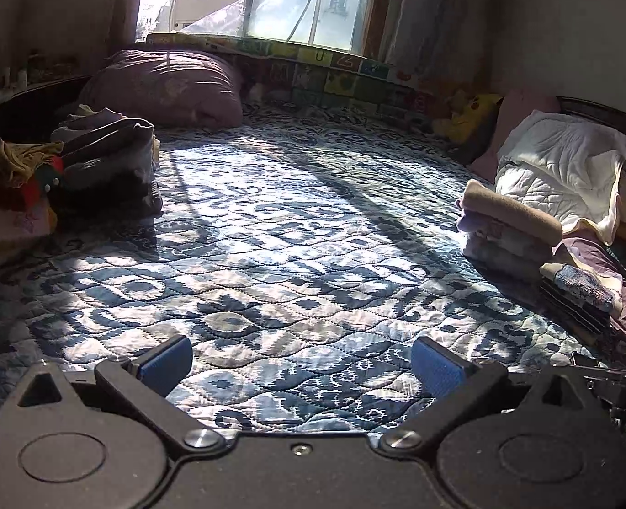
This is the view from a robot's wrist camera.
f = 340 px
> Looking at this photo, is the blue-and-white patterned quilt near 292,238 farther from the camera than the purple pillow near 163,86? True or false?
False.
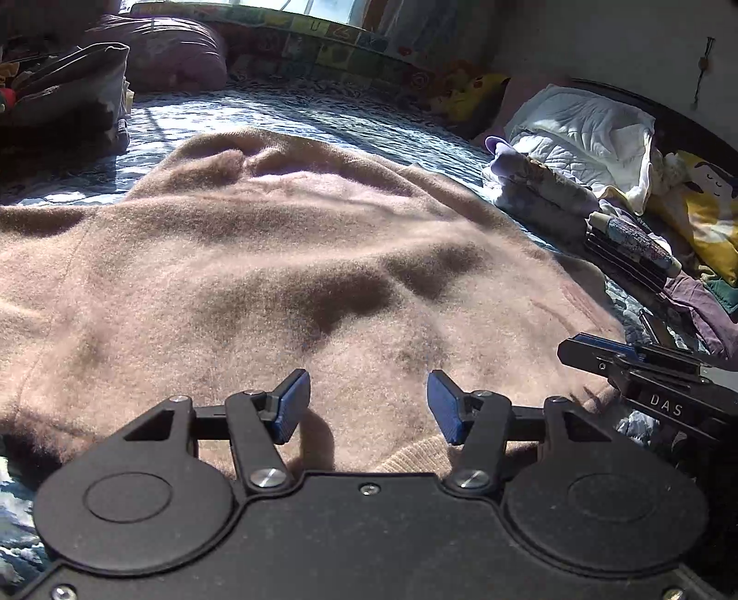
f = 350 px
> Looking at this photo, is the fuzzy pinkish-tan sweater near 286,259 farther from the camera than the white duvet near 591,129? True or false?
False.
